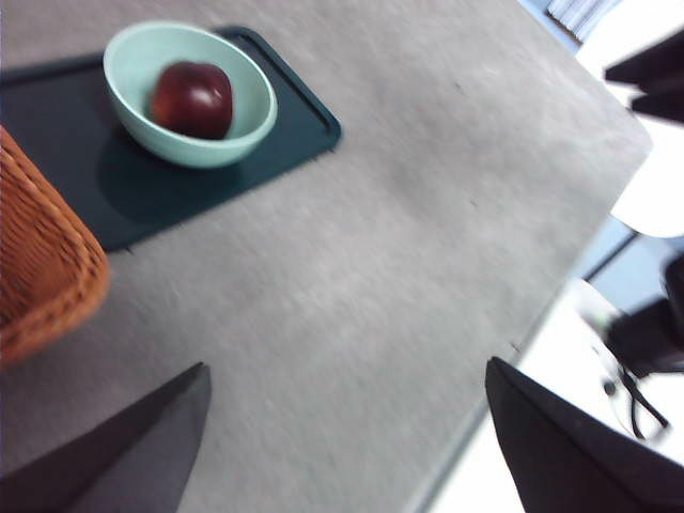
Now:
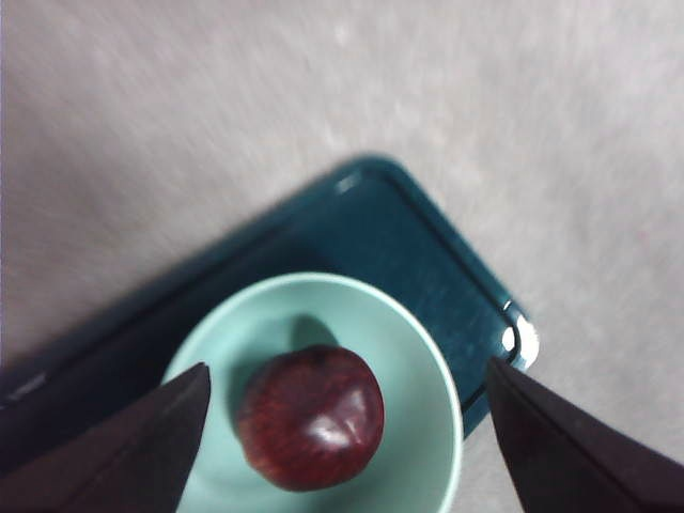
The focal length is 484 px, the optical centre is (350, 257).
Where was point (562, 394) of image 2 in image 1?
[360, 167]
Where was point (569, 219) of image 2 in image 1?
[372, 90]
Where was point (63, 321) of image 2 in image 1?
[39, 62]
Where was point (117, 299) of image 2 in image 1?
[72, 59]
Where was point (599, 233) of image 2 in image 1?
[391, 101]
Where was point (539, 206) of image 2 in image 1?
[352, 80]
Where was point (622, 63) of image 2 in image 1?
[415, 25]
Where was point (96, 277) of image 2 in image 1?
[60, 48]
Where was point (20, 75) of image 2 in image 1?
out of view
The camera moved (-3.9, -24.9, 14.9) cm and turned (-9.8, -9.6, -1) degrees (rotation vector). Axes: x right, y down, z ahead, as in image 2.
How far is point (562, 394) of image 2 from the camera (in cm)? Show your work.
Match in image 1: (360, 167)
Lens distortion: small
Corrected for the turn = (360, 167) rotated by (9.8, 9.6, 1) degrees = (447, 76)
Disparity in y = 76 - 394 = -318 px
Pixels from centre = 76 - 257 = -181 px
Depth = (focal length * move down - pixels from centre * move ahead) / disparity = (484 * (-24.9) - (-181) * 14.9) / (-318) = (-12051.6 - (-2696.9)) / (-318) = -9354.7 / (-318) = 29.4 cm
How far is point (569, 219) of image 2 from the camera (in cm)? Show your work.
Match in image 1: (372, 90)
Lens distortion: small
Corrected for the turn = (372, 90) rotated by (9.8, 9.6, 1) degrees = (464, -14)
Disparity in y = -14 - 219 = -233 px
Pixels from centre = -14 - 257 = -271 px
Depth = (focal length * move down - pixels from centre * move ahead) / disparity = (484 * (-24.9) - (-271) * 14.9) / (-233) = (-12051.6 - (-4037.9)) / (-233) = -8013.7 / (-233) = 34.4 cm
